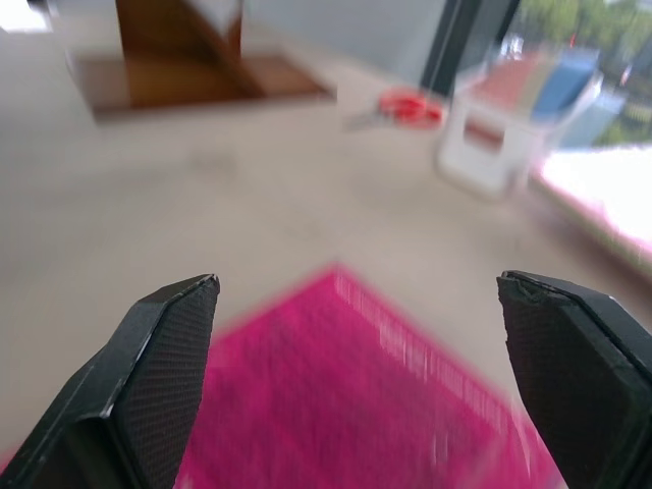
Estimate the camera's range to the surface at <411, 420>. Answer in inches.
6.8
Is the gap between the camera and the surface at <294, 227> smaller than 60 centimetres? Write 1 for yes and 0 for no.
1
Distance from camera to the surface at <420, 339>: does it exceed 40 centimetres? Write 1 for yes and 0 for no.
0
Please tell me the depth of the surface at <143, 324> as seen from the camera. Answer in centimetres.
7.0
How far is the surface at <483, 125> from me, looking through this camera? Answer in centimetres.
34.4
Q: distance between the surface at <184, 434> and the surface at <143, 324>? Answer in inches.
0.9
